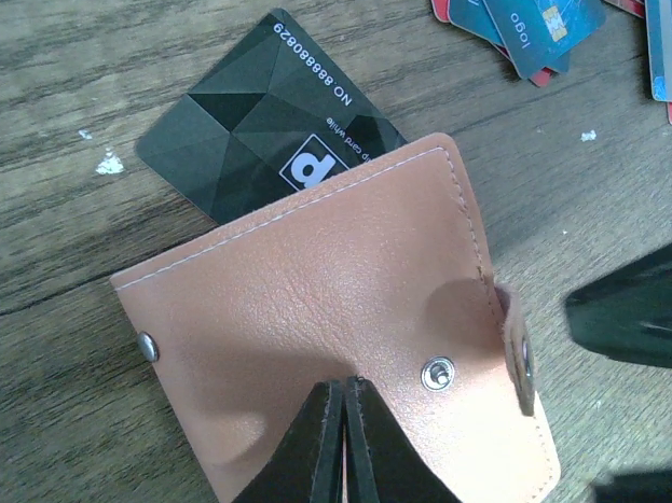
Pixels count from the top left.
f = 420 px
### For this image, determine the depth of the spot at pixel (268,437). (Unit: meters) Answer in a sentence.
Relative to the camera, the spot at pixel (268,437) sits at a depth of 0.089 meters.

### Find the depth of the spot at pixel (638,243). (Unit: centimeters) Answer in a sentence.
In this image, the depth of the spot at pixel (638,243) is roughly 16.6 centimeters.

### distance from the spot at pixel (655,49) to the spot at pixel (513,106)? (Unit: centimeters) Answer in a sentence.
The 3D distance between the spot at pixel (655,49) and the spot at pixel (513,106) comes to 8.1 centimeters.

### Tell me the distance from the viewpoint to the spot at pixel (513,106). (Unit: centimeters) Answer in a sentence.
The camera is separated from the spot at pixel (513,106) by 14.1 centimeters.

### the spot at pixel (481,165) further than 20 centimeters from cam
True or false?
False

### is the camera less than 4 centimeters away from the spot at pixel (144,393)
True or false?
False

